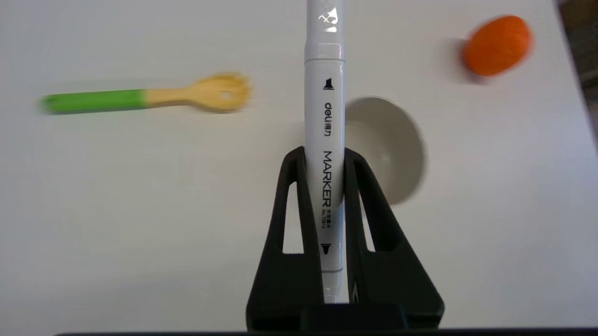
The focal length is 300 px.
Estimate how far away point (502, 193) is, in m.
0.42
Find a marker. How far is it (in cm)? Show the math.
Position in the image: (324, 43)
Edges: (305, 151), (344, 151)
Size in pixels = 344 - 305 = 39 px
Actual size ≈ 1.3 cm
Depth = focal length × actual size / size in pixels = 300 × 1.3 / 39 = 10.0 cm
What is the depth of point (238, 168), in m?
0.30
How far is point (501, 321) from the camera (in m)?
0.37
